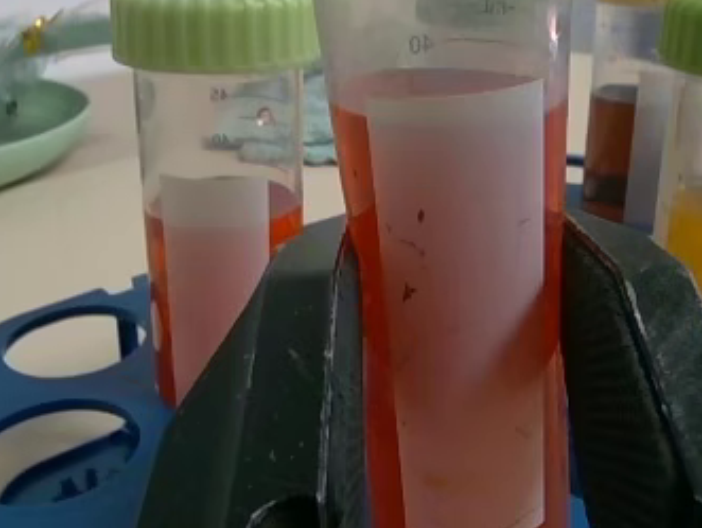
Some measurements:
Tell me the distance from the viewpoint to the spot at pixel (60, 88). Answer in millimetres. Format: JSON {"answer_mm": 455}
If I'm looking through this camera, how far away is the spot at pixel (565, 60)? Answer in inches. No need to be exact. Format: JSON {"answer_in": 3}
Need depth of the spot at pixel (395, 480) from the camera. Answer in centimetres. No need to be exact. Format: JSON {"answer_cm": 10}
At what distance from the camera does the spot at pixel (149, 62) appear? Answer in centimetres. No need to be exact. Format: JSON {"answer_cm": 13}
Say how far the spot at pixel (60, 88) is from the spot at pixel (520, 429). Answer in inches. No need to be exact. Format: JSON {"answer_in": 16}
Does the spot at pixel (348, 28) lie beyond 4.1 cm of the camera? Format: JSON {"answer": true}
